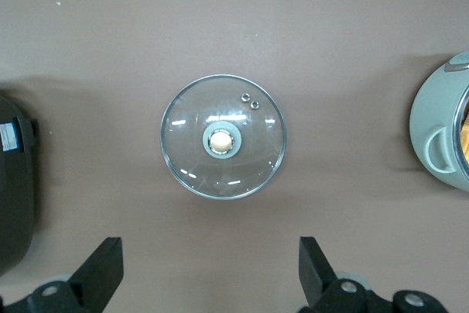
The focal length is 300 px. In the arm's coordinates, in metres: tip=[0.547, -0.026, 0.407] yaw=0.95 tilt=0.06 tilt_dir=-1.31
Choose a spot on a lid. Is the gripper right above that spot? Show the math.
Lid: at (223, 136)
Where the gripper would land: (233, 136)
Error right in the picture ≈ -0.018 m
Error up in the picture ≈ 0.001 m
Picture right, in the arm's axes = (cos(yaw), sin(yaw)) = (cos(0.95), sin(0.95)) = (0.582, 0.813)
Picture up, in the arm's axes = (-sin(yaw), cos(yaw)) = (-0.813, 0.582)
Move = error right · picture right + error up · picture up = -0.018 · (0.582, 0.813) + 0.001 · (-0.813, 0.582) = (-0.011, -0.014) m
Goal = tip + move = (0.547, -0.026) + (-0.011, -0.014) = (0.536, -0.040) m
Distance to move = √((-0.011)² + (-0.014)²) = 0.018 m
Lined up (within 0.02 m)? 0.018 < 0.02, so yes
